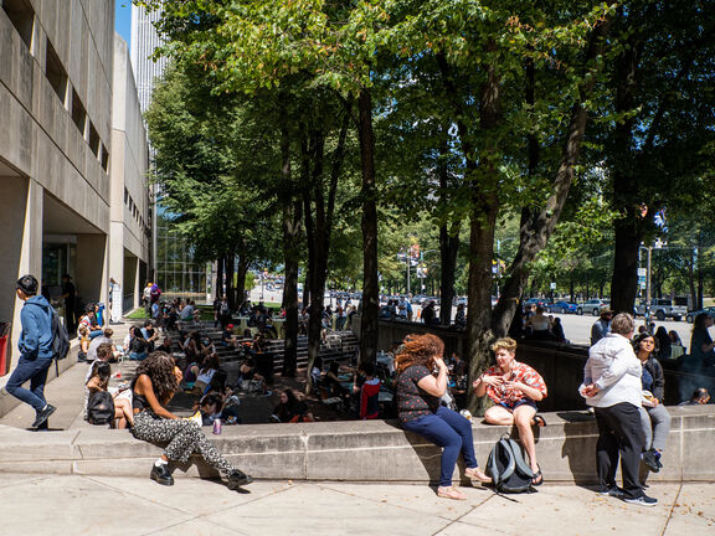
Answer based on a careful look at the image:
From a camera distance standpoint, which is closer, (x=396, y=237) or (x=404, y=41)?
(x=404, y=41)

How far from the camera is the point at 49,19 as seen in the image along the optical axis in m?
11.0

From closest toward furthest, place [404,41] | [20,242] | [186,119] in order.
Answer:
[404,41]
[20,242]
[186,119]

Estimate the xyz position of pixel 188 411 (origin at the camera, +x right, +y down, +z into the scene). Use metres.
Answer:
(-3.26, 2.75, 11.09)

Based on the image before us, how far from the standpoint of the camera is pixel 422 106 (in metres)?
9.87

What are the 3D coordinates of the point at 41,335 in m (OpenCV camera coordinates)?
(-3.58, 0.77, 6.47)

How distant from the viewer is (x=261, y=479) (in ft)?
17.8

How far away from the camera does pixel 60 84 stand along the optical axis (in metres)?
13.0

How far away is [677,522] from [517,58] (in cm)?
580

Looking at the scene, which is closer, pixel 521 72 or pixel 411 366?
pixel 411 366

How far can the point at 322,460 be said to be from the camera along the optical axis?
5.55m

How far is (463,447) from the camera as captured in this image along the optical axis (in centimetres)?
568

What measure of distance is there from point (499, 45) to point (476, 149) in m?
1.36

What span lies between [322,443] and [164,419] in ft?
4.86

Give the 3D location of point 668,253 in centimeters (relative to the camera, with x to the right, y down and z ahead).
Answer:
(2983, -137, 5796)

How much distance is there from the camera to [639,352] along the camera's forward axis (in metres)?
6.50

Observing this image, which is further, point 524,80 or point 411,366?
point 524,80

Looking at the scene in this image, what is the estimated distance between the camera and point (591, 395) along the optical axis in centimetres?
574

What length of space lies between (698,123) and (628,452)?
10.7 m

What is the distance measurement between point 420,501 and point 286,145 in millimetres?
11495

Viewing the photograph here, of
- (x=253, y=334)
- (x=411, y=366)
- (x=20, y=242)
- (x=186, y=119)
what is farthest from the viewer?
(x=186, y=119)

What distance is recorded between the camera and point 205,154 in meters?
32.2

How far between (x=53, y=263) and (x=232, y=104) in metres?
20.7
